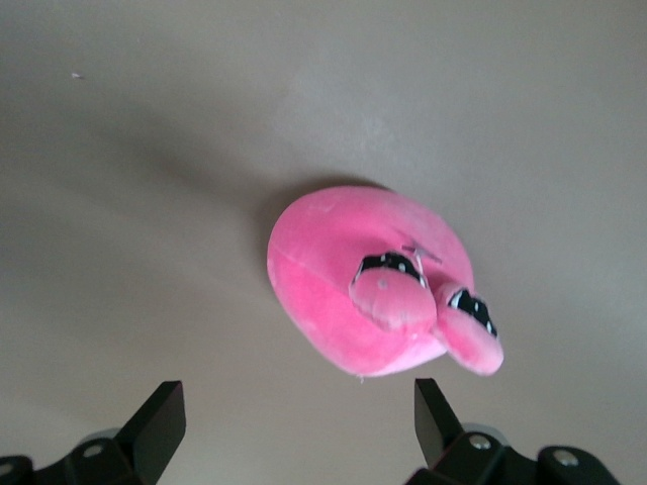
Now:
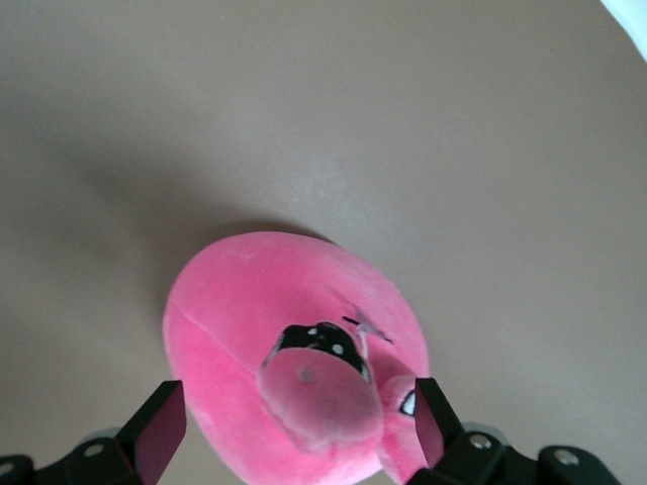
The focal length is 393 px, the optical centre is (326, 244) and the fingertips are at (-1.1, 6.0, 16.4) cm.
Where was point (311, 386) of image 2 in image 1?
[387, 291]
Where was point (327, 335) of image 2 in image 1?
[393, 259]
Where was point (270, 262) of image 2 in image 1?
[343, 211]
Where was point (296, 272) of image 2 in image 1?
[364, 217]
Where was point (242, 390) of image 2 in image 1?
[337, 302]
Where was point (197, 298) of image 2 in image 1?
[293, 243]
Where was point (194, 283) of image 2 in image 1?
[289, 233]
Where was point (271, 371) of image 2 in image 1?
[359, 285]
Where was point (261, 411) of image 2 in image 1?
[353, 314]
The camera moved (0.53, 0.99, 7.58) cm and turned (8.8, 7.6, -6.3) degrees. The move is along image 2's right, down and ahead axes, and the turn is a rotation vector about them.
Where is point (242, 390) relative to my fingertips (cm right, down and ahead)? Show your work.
Same point in image 1: (337, 302)
Lens distortion: small
With the camera's turn undone = (337, 302) rotated by (-8.8, -7.6, 6.3) degrees = (274, 364)
Disparity in x = 274 - 242 = 32 px
Pixels from centre = 274 - 326 = -52 px
Depth = (focal length * move right - pixels from centre * move ahead) / disparity = (393 * 0.53 - (-52) * 7.58) / 32 = (208.29 - (-394.16)) / 32 = 602.45 / 32 = 18.8 cm
Right of the camera = (x - centre x) * depth / focal length = (242 - 326) * 18.8 / 393 = -4.0 cm
Down from the camera = (y - centre y) * depth / focal length = (390 - 244) * 18.8 / 393 = 7.0 cm
Offset = (right, down, depth) - fingertips = (-4.0, 7.0, 18.8) - (-1.1, 6.0, 16.4) = (-2.9, 1.0, 2.4) cm
Between the fingers? no
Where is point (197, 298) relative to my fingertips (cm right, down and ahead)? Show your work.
Same point in image 1: (293, 243)
Lens distortion: small
With the camera's turn undone = (293, 243) rotated by (-8.8, -7.6, 6.3) degrees = (236, 298)
Disparity in x = 236 - 197 = 39 px
Pixels from centre = 236 - 326 = -90 px
Depth = (focal length * move right - pixels from centre * move ahead) / disparity = (393 * 0.53 - (-90) * 7.58) / 39 = (208.29 - (-682.2)) / 39 = 890.49 / 39 = 22.8 cm
Right of the camera = (x - centre x) * depth / focal length = (197 - 326) * 22.8 / 393 = -7.5 cm
Down from the camera = (y - centre y) * depth / focal length = (298 - 244) * 22.8 / 393 = 3.1 cm
Offset = (right, down, depth) - fingertips = (-7.5, 3.1, 22.8) - (-1.1, 6.0, 16.4) = (-6.4, -2.9, 6.4) cm
Between the fingers? no
